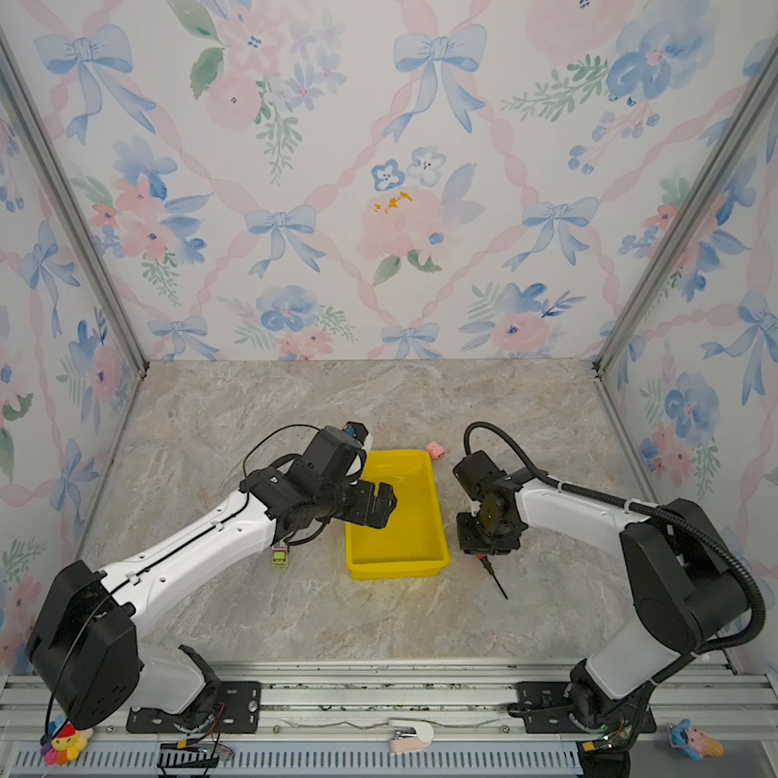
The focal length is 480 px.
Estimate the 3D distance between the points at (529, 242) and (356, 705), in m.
0.93
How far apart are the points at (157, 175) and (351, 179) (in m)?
0.36
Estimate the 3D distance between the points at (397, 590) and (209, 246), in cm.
78.2
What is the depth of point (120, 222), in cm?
96.8
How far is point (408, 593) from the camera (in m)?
0.88
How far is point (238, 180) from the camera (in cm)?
91.2
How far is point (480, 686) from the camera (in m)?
0.79
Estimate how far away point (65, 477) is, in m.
0.94
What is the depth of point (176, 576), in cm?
46.4
